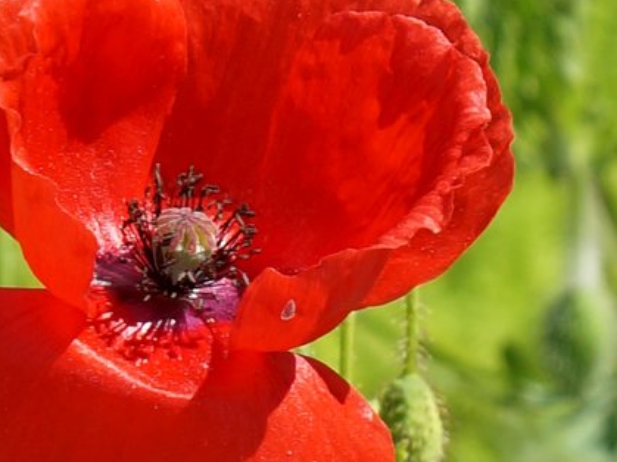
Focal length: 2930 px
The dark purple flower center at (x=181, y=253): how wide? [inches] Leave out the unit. 0.8
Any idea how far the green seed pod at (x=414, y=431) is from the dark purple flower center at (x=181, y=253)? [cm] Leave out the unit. 4.1
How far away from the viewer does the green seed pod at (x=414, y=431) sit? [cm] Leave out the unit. 40.5
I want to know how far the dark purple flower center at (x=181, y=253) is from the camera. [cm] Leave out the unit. 40.8
